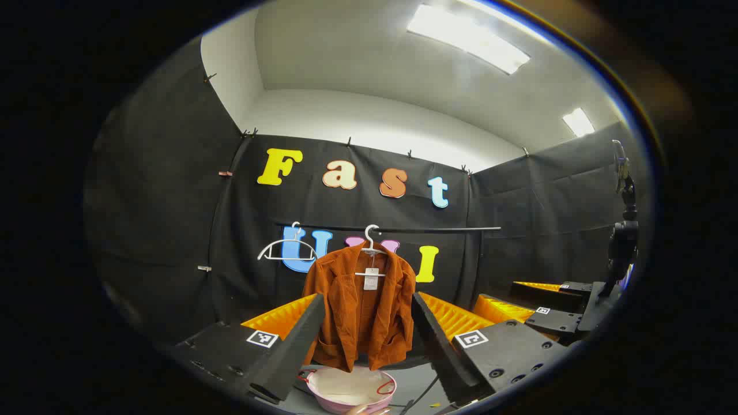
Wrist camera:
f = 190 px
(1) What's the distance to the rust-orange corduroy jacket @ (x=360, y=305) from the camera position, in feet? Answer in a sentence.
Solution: In camera coordinates, the rust-orange corduroy jacket @ (x=360, y=305) has a depth of 1.9 ft.
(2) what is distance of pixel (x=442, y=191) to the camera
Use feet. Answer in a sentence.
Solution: The depth of pixel (x=442, y=191) is 4.5 ft.
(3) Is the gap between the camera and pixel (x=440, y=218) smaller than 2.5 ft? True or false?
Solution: false
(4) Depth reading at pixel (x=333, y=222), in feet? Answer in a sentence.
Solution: In this image, the depth of pixel (x=333, y=222) is roughly 3.8 ft.
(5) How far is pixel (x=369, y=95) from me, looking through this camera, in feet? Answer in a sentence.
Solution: The depth at pixel (x=369, y=95) is 6.6 ft.
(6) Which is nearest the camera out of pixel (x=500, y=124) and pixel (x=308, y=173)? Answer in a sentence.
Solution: Weighing pixel (x=500, y=124) against pixel (x=308, y=173) for camera distance, the nearer is pixel (x=308, y=173).
